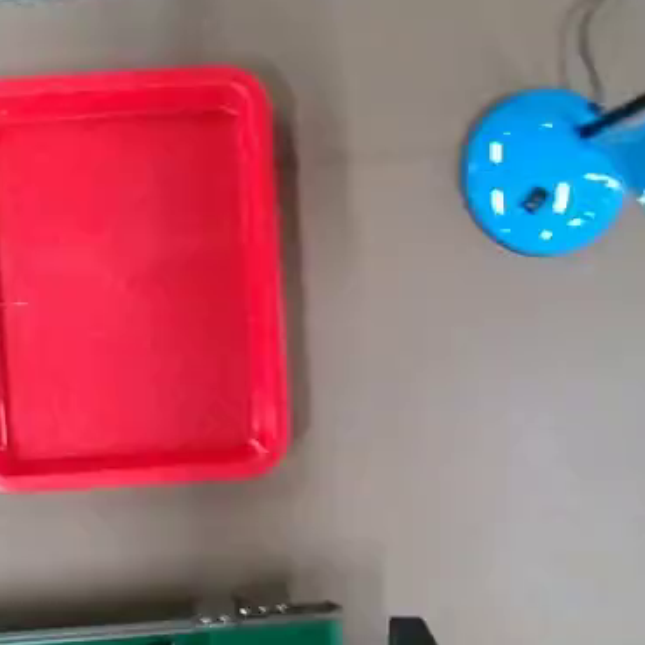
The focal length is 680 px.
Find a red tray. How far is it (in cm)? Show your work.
Location: (112, 203)
Edges: (103, 73), (127, 483)
Size in pixels = √((127 - 103)² + (483 - 73)²) = 411 px
True size ≈ 32.8 cm
Distance from the camera = focal length · true size / size in pixels = 680 · 32.8 / 411 = 54.3 cm
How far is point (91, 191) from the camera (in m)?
0.57
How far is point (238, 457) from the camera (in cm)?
55.8
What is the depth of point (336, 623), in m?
0.52
